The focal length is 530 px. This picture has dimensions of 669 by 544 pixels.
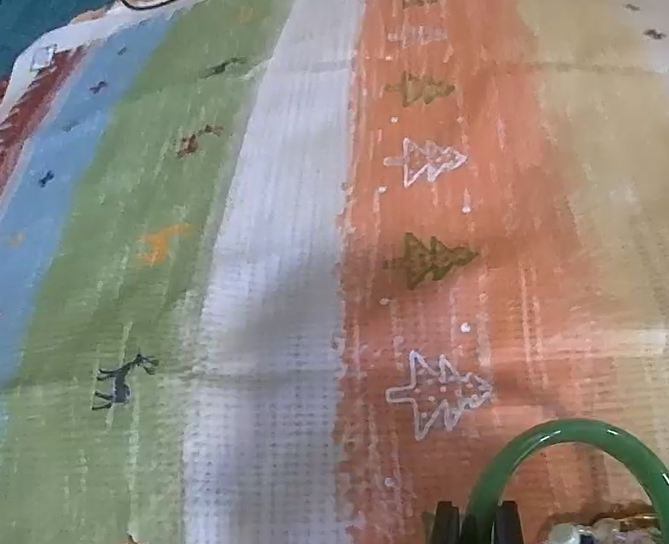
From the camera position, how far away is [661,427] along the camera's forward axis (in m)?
0.175

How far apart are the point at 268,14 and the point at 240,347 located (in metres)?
0.317

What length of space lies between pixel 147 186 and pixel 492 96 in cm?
21.5

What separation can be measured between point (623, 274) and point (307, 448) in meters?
0.161

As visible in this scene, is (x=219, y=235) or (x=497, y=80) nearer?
(x=219, y=235)

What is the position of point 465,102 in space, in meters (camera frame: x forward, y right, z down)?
(0.306, 0.073, -0.106)

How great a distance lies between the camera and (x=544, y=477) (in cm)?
17.6

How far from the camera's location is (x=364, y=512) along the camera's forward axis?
0.179m

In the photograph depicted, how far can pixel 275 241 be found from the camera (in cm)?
26.1

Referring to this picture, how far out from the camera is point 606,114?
0.288 metres

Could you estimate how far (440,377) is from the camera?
0.679ft

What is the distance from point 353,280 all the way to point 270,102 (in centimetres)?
15.6

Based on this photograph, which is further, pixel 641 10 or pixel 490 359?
pixel 641 10

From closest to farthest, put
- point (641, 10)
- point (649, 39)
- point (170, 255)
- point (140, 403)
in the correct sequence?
point (140, 403) → point (170, 255) → point (649, 39) → point (641, 10)

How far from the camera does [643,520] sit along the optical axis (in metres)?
0.155

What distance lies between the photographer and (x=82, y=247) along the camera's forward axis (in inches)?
11.51

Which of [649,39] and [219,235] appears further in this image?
[649,39]

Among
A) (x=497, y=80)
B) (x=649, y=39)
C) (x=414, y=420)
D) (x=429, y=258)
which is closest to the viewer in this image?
(x=414, y=420)

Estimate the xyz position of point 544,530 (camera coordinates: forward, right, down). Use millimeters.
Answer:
(164, 74, 94)

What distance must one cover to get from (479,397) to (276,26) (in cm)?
34.0

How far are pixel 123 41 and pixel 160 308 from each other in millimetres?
357

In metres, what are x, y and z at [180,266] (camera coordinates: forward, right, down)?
(0.262, -0.079, -0.005)

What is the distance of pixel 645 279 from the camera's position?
21.4cm
